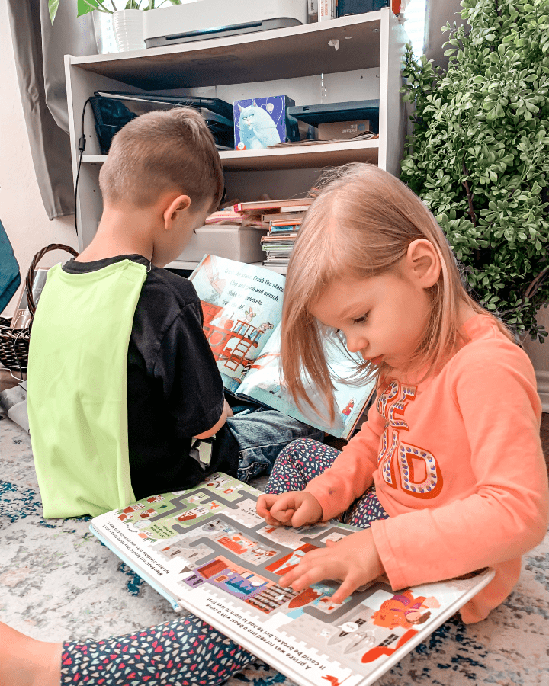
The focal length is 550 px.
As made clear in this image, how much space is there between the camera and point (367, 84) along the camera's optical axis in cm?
166

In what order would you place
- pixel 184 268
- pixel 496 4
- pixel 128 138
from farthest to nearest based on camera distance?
pixel 184 268
pixel 496 4
pixel 128 138

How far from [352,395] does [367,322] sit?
23.9 inches

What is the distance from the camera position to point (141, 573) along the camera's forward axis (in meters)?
0.65

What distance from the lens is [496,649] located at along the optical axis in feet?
2.13

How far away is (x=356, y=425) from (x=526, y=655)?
0.74 meters

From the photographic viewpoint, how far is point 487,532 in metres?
0.53

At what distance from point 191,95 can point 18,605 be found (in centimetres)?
170

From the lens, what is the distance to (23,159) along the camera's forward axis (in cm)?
234

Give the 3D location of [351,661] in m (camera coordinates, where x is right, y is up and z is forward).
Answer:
(0.07, -0.27, 0.47)

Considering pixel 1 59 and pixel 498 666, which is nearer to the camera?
pixel 498 666

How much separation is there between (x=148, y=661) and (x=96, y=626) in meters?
0.18

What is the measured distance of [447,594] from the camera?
54cm

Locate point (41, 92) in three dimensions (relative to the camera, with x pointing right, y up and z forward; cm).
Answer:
(-86, 92, 204)

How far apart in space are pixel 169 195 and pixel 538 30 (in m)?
0.79

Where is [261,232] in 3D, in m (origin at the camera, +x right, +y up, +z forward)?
(-0.04, 0.33, 1.66)

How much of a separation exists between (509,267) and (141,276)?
2.76 ft

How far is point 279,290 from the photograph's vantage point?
137 centimetres

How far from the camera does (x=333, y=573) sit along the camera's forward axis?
55 centimetres

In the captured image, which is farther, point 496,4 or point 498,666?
point 496,4

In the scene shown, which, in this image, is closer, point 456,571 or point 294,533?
point 456,571

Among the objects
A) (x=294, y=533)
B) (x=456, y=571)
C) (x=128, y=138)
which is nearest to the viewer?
(x=456, y=571)

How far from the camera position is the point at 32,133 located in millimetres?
2084
